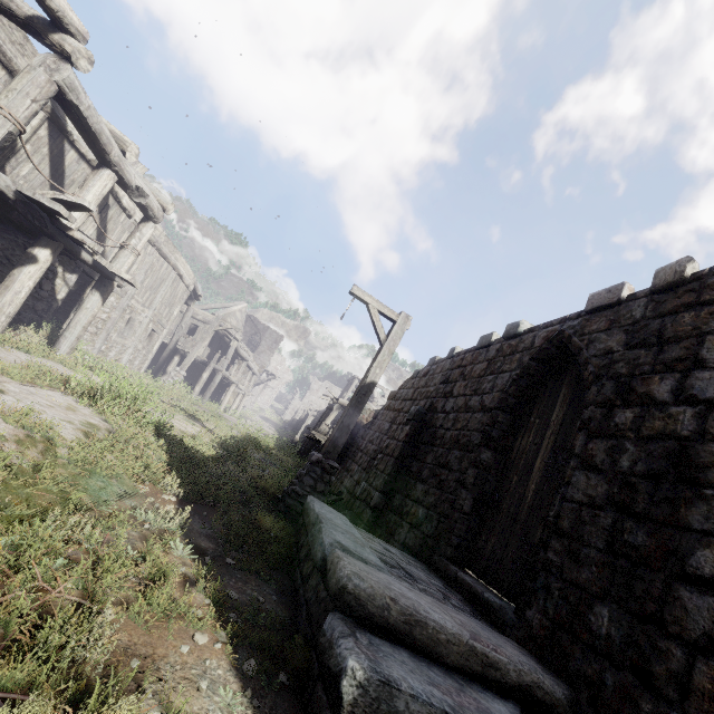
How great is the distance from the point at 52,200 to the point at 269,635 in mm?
8115

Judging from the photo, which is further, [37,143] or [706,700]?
[37,143]

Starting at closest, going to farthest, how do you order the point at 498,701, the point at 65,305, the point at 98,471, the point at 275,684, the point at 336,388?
1. the point at 275,684
2. the point at 498,701
3. the point at 98,471
4. the point at 65,305
5. the point at 336,388

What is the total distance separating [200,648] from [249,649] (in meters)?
0.41

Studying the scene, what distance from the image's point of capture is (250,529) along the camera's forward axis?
15.8 feet

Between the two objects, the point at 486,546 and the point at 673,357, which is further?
the point at 486,546

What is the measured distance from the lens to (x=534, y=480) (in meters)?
5.28

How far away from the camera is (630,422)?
4.05 meters

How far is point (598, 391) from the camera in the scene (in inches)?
185

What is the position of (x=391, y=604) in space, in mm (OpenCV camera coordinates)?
(262, 1899, 2744)

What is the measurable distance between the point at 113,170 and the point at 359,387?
7.57 metres

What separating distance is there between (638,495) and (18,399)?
6800 mm

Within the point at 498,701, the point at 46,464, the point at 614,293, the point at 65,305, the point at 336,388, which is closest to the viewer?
the point at 498,701

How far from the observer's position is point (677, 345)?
4043 millimetres

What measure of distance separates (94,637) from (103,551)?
2.94 ft

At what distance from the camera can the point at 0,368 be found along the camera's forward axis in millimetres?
4859

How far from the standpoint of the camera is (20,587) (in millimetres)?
2004

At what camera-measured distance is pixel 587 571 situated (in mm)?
3594

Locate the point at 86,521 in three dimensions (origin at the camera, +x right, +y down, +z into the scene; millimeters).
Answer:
(-2279, 1386, 3008)

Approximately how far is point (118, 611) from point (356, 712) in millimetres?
1554

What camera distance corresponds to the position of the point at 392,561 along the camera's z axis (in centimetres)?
453

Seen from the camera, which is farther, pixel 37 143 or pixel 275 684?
pixel 37 143

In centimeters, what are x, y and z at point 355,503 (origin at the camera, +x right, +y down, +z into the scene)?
(-4, 388, 945)
